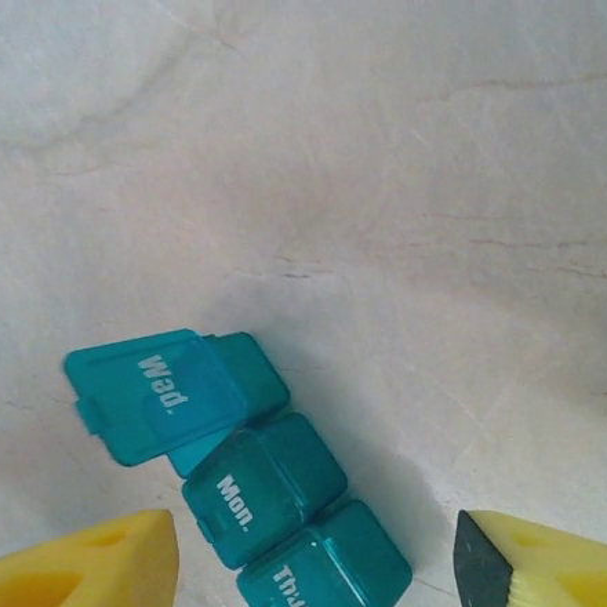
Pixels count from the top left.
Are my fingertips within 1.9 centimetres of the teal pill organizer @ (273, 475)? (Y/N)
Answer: N
